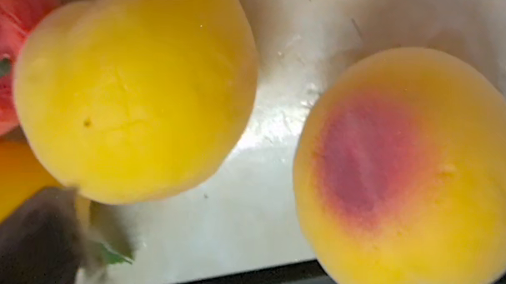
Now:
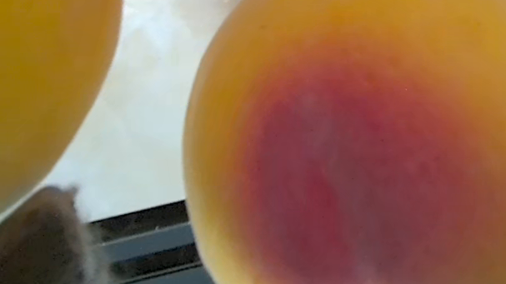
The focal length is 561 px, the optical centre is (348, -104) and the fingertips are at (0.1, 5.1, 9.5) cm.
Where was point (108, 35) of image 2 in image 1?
[251, 98]
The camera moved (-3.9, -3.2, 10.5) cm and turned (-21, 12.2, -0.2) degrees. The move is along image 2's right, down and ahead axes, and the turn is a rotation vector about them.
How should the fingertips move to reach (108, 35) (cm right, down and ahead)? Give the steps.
Same point in image 1: (251, 98)
Lens distortion: small, but non-square pixels can throw off triangulation
Depth ≈ 10.4 cm
Right of the camera ≈ -4.5 cm
Down from the camera ≈ 2.4 cm
From the fingertips = (right, down, depth) − fingertips = (-4.5, 2.4, 10.4) − (0.1, 5.1, 9.5) = (-4.6, -2.7, 0.9) cm
Between the fingers? no
